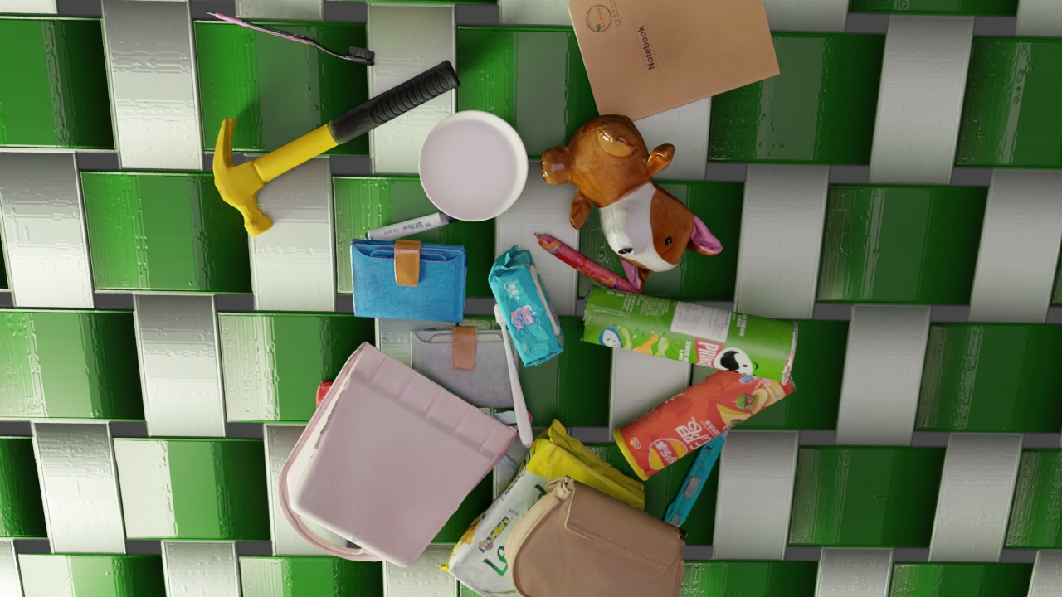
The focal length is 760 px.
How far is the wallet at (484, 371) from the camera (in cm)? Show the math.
Endpoints: (411, 365), (507, 365)
Real size ≈ 11.7 cm
Size in the image = 507 − 411 = 96 px
Distance from the camera = focal length × real size ÷ size in the image = 760 × 11.7 ÷ 96 = 92.6 cm
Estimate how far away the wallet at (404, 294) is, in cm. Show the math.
Endpoints: (352, 280), (466, 280)
Real size ≈ 13.2 cm
Size in the image = 466 − 352 = 114 px
Distance from the camera = focal length × real size ÷ size in the image = 760 × 13.2 ÷ 114 = 88.0 cm
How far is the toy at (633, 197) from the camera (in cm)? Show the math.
Endpoints: (591, 119), (665, 271)
Real size ≈ 18.7 cm
Size in the image = √((665 − 591)² + (271 − 119)²) = 169 px
Distance from the camera = focal length × real size ÷ size in the image = 760 × 18.7 ÷ 169 = 84.1 cm
